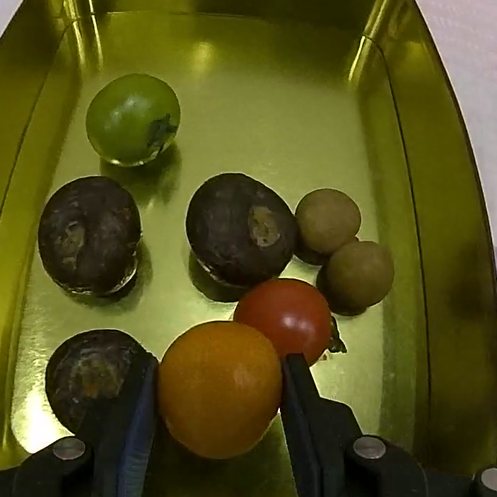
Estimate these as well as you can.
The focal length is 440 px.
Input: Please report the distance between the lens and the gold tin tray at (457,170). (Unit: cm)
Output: 13.6 centimeters
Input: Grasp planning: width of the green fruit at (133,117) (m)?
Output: 0.037 meters
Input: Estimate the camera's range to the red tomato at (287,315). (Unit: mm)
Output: 130 millimeters
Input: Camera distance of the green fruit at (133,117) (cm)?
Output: 14.9 centimeters
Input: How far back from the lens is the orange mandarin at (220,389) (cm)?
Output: 10.3 centimeters
